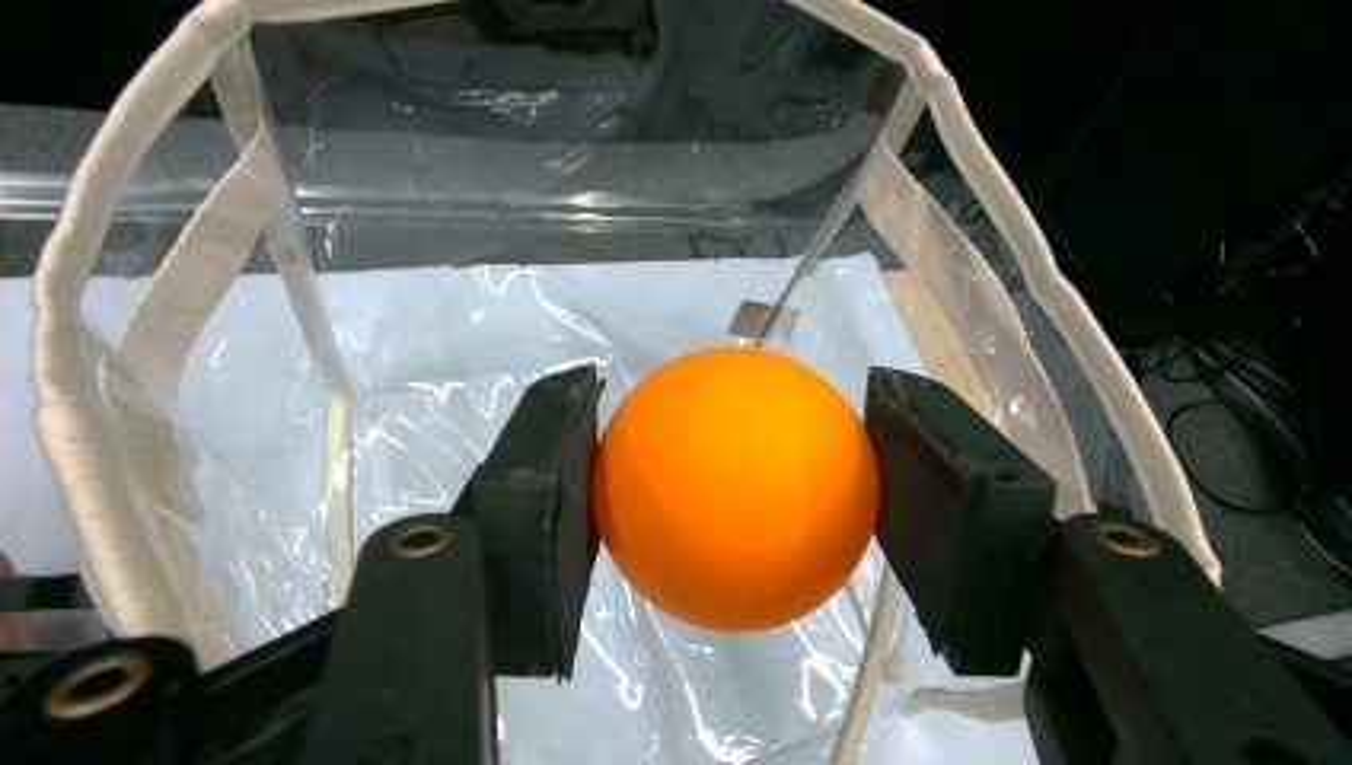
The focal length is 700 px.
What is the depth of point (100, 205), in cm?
13.3
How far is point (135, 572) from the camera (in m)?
0.097
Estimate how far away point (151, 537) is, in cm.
10.5
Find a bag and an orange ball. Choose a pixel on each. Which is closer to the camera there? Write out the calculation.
Bag: pixel (495, 192), depth ≈ 30.1 cm
Orange ball: pixel (734, 479), depth ≈ 8.2 cm
Depths: 8.2 < 30.1
Closer to the camera: orange ball
